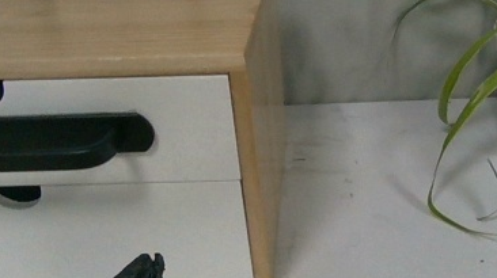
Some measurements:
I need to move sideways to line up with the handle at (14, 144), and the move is 19.0cm to the left.
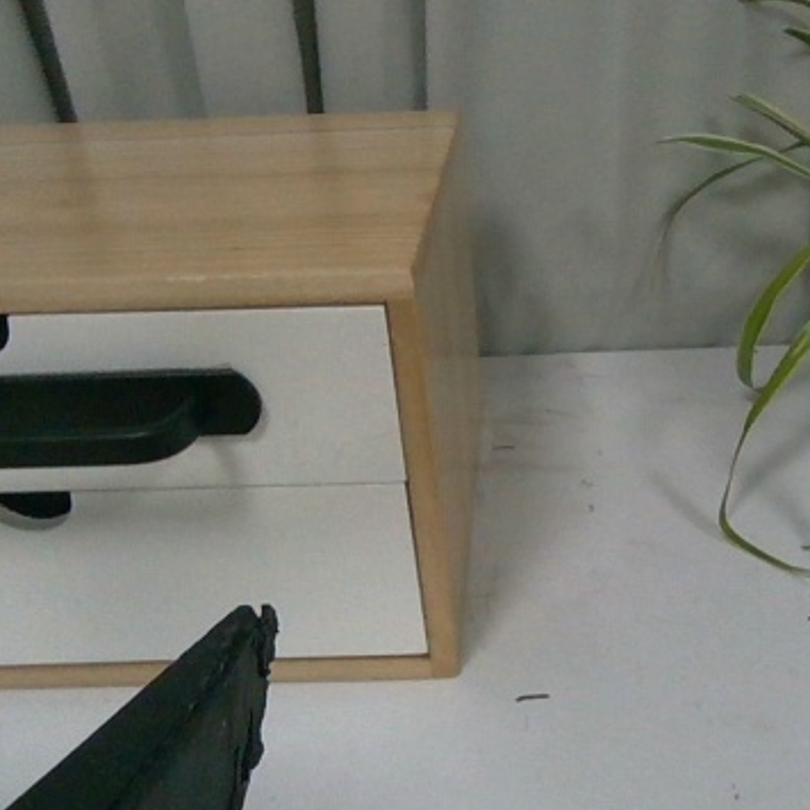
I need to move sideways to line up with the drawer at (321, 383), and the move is 8.6cm to the left.
